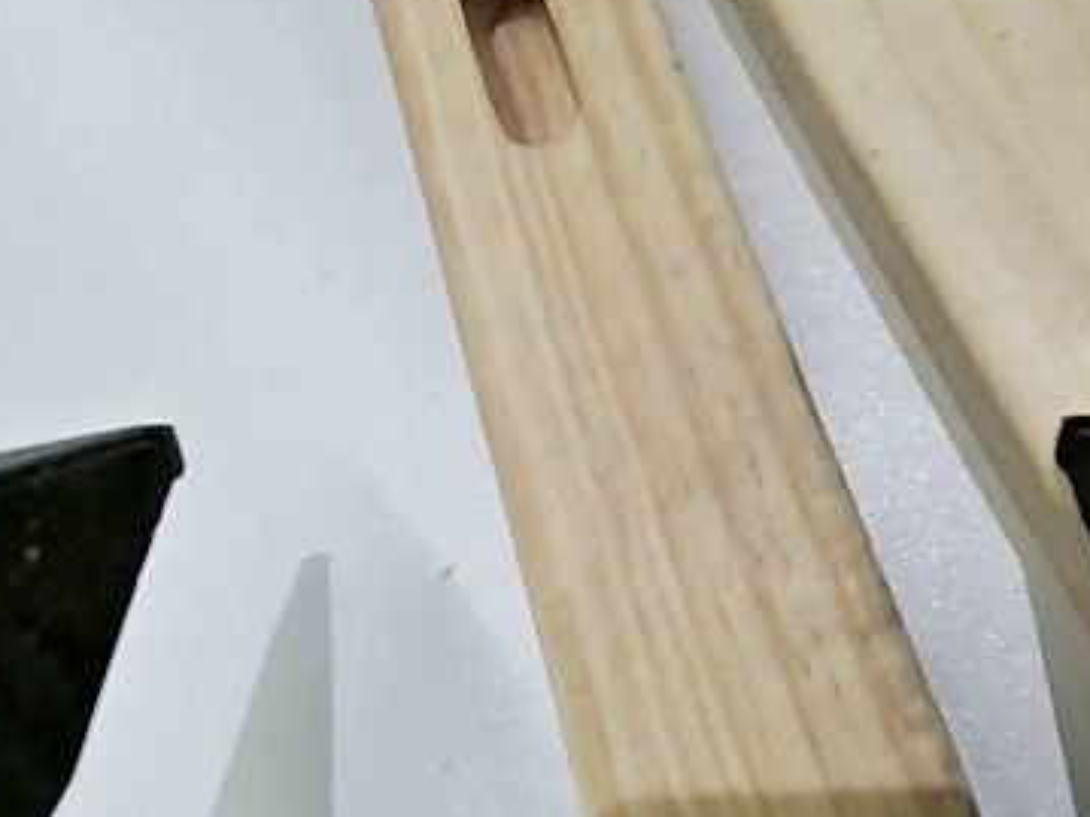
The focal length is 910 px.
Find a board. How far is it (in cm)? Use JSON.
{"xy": [766, 772], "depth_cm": 9.5}
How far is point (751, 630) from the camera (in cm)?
10.0
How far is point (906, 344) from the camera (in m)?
0.13
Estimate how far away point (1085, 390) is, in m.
0.11
